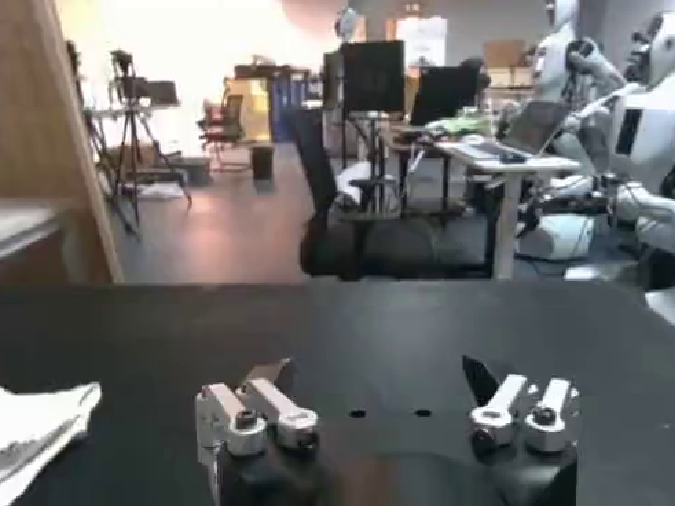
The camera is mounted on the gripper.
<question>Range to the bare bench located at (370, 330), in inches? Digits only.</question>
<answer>22.3</answer>
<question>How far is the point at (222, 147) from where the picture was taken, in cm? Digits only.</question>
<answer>656.3</answer>
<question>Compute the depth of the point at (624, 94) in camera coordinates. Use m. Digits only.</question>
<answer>1.688</answer>
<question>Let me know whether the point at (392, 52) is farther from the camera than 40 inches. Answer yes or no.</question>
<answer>yes</answer>
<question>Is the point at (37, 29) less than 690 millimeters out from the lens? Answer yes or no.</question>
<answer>no</answer>
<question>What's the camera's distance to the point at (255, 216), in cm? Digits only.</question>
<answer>403.5</answer>
